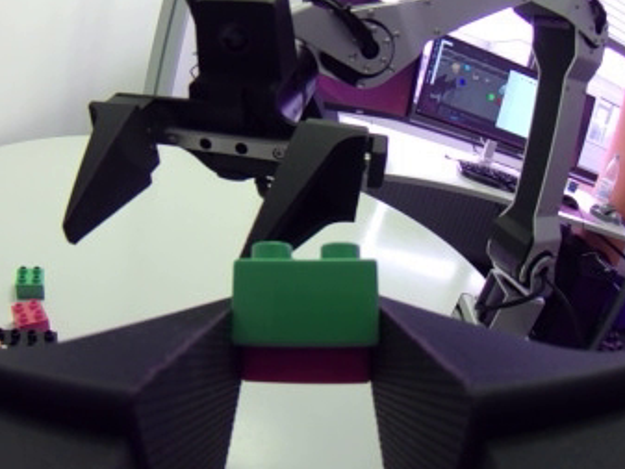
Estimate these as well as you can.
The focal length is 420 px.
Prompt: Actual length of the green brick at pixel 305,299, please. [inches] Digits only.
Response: 1.3

